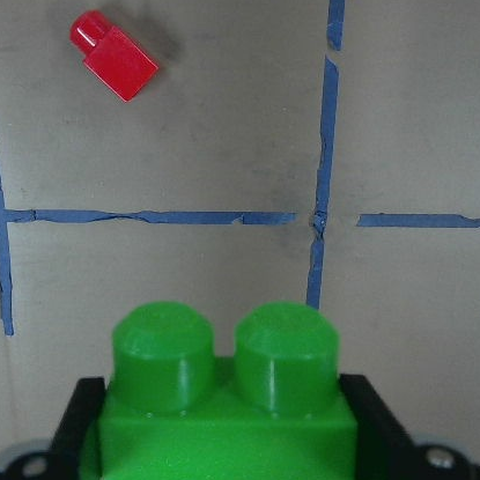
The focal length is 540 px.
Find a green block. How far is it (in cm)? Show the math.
Position in the image: (261, 415)
Endpoints: (108, 393), (340, 393)
Size in the image = 340 - 108 = 232 px
True size: about 5.9 cm
Distance = focal length * true size / size in the image = 540 * 5.9 / 232 = 13.7 cm
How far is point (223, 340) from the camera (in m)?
0.42
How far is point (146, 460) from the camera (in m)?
0.13
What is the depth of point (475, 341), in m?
0.42
